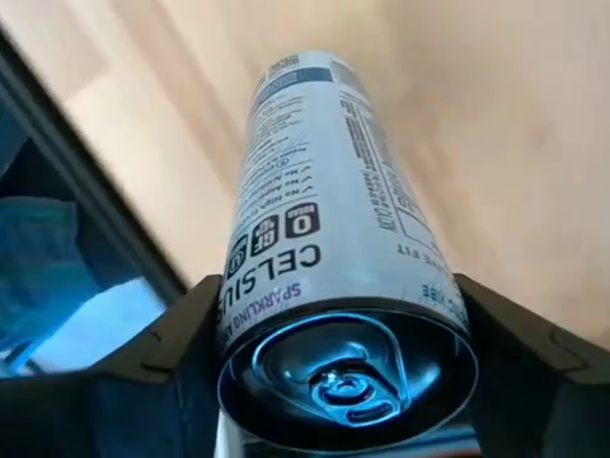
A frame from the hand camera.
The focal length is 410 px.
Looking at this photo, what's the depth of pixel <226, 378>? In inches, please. 3.2 in
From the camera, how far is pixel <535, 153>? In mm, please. 202 mm
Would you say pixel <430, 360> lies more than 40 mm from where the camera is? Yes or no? yes
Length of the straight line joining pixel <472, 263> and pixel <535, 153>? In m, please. 0.067 m
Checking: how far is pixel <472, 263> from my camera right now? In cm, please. 23.3 cm
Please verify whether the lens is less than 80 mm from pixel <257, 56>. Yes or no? no
